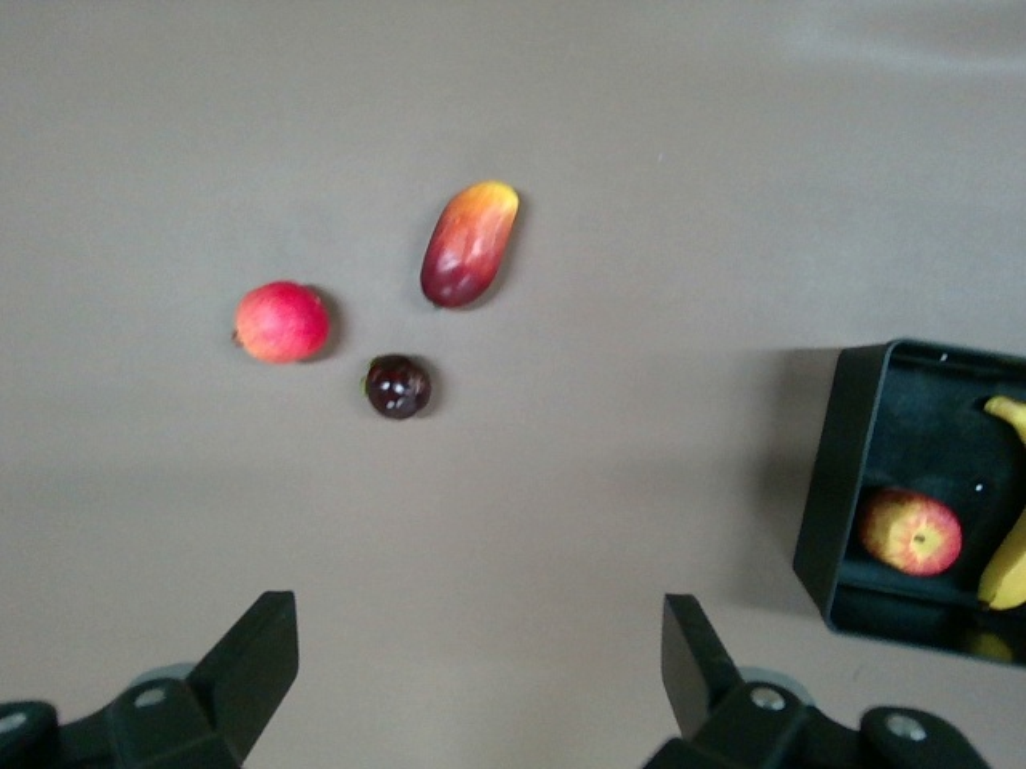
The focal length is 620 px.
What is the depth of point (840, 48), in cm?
54.3
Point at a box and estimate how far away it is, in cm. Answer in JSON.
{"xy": [834, 479], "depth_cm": 52.8}
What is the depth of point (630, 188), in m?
0.569
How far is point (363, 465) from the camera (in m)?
0.616
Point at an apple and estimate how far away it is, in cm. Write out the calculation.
Pixel: (911, 532)
Opposite edges: (893, 567), (928, 497)
Size in the image = sqrt((928 - 893)^2 + (567 - 497)^2) = 78 px
Actual size: about 6.6 cm
Distance = focal length * actual size / size in the image = 620 * 6.6 / 78 = 52.5 cm
